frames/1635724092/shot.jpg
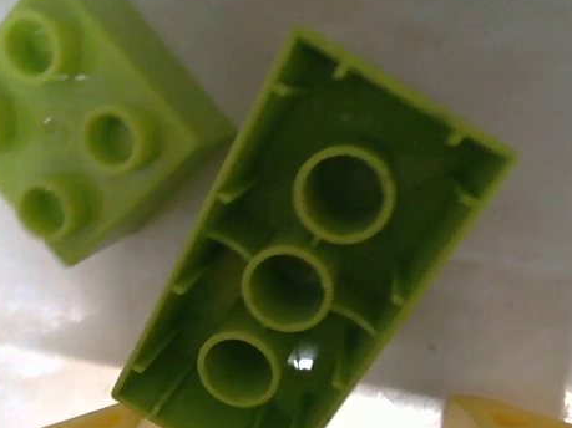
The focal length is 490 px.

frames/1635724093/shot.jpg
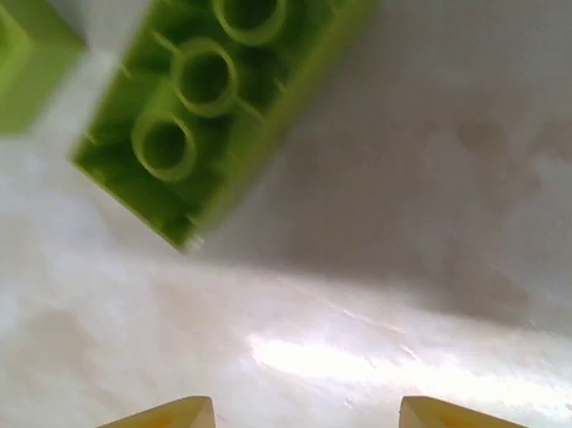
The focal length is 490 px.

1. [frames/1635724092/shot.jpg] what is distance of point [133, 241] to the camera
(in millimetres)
98 mm
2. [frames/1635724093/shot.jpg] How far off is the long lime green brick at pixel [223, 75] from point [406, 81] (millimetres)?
38 mm
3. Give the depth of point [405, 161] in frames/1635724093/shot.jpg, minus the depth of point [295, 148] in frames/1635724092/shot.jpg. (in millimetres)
34 mm
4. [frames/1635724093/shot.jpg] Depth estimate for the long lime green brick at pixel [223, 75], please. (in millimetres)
102 mm
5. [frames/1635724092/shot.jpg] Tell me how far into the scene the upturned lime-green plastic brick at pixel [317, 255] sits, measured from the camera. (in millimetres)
64 mm
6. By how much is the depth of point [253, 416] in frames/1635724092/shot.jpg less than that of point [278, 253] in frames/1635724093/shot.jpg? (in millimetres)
40 mm
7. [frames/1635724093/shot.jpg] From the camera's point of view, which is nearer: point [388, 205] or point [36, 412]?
Point [388, 205]
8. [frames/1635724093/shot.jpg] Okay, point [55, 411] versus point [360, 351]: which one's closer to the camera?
Point [360, 351]
